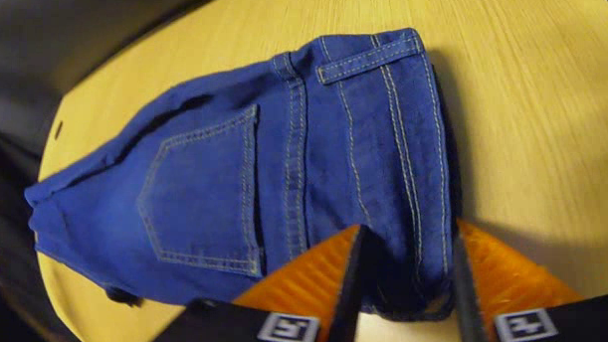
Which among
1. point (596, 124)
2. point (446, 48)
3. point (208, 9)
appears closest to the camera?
point (596, 124)

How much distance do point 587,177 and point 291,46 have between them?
0.245 metres

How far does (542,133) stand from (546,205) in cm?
4.8

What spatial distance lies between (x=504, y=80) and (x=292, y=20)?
0.196 m

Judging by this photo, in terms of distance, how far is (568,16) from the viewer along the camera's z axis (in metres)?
0.140

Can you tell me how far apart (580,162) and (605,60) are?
87 millimetres

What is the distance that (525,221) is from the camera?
0.138m

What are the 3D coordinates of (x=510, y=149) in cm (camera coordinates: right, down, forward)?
(11.3, -0.9, 15.0)

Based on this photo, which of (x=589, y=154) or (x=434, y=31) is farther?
(x=434, y=31)

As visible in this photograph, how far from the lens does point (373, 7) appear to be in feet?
0.730

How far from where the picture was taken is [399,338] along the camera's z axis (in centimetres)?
14.7

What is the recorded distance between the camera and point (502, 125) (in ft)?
0.508

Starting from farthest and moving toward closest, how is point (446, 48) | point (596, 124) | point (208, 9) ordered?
point (208, 9) → point (446, 48) → point (596, 124)

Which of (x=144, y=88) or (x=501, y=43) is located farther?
(x=144, y=88)

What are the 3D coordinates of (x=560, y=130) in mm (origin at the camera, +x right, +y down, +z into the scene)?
(142, -19, 136)

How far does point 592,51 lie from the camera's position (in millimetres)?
129

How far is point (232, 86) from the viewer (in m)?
0.234

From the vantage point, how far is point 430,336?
13.9 centimetres

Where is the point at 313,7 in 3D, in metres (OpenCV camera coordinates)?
(0.000, -0.164, 0.255)

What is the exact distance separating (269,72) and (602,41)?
0.241 m

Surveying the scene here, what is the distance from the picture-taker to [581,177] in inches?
4.96

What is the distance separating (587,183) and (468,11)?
0.162 metres
